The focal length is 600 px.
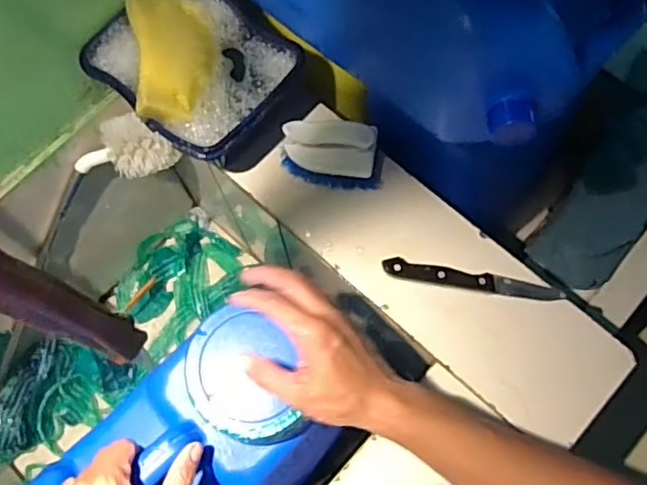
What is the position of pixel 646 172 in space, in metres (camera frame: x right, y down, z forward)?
(0.435, -0.095, 0.814)

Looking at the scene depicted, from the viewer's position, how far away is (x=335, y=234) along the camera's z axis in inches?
25.26

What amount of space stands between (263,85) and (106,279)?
566mm

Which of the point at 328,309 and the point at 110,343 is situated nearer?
the point at 328,309

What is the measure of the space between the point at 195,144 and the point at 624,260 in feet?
1.81

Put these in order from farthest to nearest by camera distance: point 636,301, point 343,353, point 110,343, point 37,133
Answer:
point 636,301 → point 37,133 → point 110,343 → point 343,353

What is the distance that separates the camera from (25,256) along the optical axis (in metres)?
0.76

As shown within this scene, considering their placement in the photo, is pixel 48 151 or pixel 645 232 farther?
pixel 645 232

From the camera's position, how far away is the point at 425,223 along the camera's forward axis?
24.86 inches

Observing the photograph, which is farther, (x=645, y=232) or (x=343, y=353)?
(x=645, y=232)

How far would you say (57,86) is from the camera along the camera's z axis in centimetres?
65.9

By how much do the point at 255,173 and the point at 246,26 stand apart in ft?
0.51

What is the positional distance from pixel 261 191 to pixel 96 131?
0.746 feet

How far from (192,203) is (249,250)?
0.13m

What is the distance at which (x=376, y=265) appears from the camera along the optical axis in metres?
0.62

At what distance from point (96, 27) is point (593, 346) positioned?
0.61 meters

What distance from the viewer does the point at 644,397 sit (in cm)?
78.7

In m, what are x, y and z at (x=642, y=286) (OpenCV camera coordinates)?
(0.398, 0.055, 0.754)

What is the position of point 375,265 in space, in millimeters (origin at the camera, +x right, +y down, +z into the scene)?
(53, 23, 620)

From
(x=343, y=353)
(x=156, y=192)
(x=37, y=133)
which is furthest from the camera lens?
(x=156, y=192)

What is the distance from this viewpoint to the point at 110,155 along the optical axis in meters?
0.70

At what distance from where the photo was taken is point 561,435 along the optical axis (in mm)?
573

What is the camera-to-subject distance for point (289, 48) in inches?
24.43
